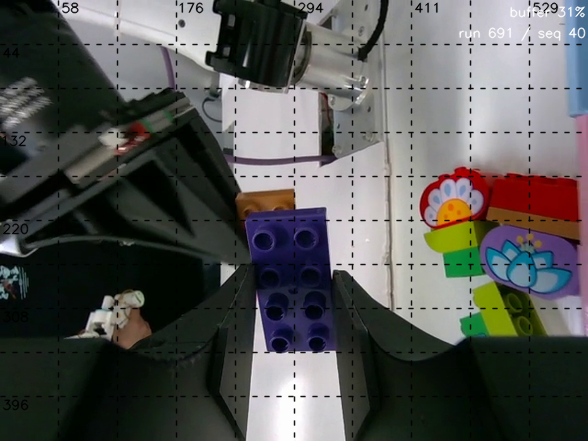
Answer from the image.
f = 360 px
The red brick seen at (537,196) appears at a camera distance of 219 millimetres.
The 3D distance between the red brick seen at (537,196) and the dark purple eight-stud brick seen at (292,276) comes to 170 millimetres.
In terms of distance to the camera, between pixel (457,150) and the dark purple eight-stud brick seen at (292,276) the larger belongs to pixel (457,150).
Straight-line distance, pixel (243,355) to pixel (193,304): 965 millimetres.
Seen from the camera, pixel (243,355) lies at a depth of 106 millimetres.
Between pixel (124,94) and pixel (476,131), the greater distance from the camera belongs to pixel (124,94).
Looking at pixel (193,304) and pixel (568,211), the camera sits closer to pixel (568,211).
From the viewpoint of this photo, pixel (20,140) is 163 millimetres away.
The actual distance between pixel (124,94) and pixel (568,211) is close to 1363 millimetres.
